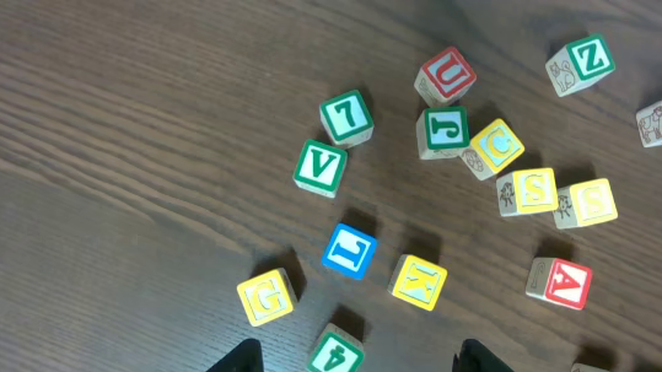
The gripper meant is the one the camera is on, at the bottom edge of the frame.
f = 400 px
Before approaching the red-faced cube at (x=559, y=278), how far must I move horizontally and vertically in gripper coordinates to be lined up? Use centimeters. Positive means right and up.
+14.1, -8.4
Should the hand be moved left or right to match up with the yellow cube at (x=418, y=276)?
right
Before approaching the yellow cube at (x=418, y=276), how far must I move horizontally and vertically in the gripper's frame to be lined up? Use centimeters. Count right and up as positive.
+4.2, -8.0
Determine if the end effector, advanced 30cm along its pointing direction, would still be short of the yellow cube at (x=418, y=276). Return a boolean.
False
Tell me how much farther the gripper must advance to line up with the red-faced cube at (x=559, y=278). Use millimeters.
159
